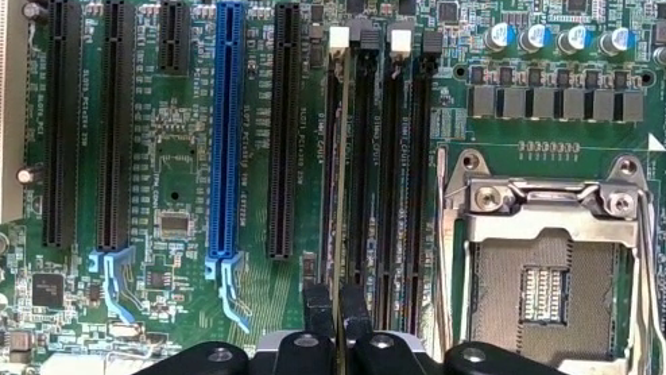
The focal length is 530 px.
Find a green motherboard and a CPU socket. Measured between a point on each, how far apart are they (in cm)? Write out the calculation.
Green motherboard: pixel (170, 116), depth ≈ 19.5 cm
CPU socket: pixel (539, 279), depth ≈ 18.8 cm
Gap in the image plane ≈ 14.5 cm
Depth gap = 19.5 - 18.8 = 0.7 cm
Distance = √(gap in the image plane² + depth gap²) = √(14.5² + 0.7²) = 14.5 cm
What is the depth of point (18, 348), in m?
0.20
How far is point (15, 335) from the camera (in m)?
0.20
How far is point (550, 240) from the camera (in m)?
0.19
